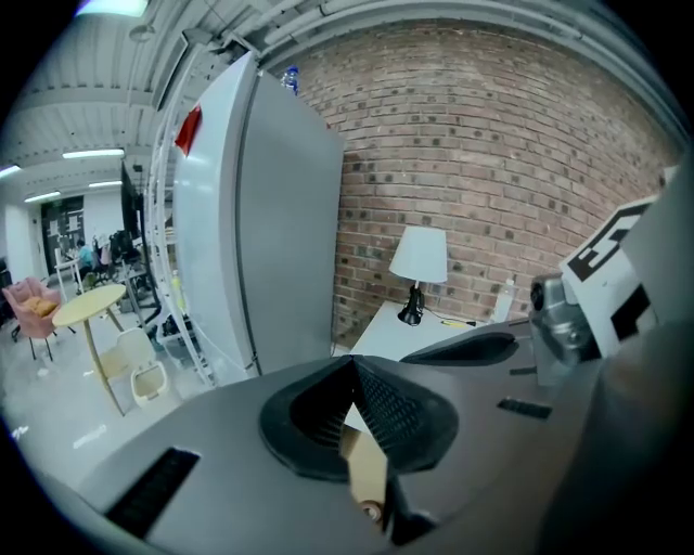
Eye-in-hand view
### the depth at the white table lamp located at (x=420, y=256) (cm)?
52

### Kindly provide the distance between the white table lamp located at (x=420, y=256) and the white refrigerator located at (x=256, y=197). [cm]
51

